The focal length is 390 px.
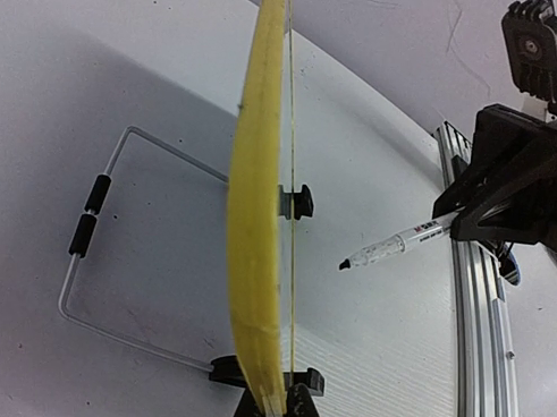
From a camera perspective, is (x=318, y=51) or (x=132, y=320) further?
(x=318, y=51)

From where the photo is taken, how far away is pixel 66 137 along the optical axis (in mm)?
261

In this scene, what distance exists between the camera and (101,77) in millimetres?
315

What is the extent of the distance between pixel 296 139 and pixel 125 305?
0.263 meters

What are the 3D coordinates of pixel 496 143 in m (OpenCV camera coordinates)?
(0.131, -0.039, 0.205)

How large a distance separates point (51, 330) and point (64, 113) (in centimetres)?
17.4

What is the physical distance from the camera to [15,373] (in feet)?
0.522

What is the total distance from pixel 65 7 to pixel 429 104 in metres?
0.612

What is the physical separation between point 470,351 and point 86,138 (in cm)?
41.1

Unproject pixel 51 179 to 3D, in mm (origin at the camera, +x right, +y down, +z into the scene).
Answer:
(-157, -19, 236)

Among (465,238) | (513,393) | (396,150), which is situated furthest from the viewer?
(396,150)

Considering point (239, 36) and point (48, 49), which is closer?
point (48, 49)

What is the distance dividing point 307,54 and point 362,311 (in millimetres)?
422

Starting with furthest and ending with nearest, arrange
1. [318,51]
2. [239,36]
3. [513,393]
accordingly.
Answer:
[318,51] > [239,36] > [513,393]

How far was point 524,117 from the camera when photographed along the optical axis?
0.210 meters

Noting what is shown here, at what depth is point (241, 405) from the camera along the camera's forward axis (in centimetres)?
8.1

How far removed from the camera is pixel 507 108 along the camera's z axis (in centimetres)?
22.7

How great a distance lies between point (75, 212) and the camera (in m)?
0.233

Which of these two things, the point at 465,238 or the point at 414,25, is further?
the point at 414,25

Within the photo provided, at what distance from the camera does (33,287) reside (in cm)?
19.1

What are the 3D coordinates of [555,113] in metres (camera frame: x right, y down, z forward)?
(0.172, -0.058, 0.193)

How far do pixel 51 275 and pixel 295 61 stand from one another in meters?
0.454

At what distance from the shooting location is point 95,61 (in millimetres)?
323
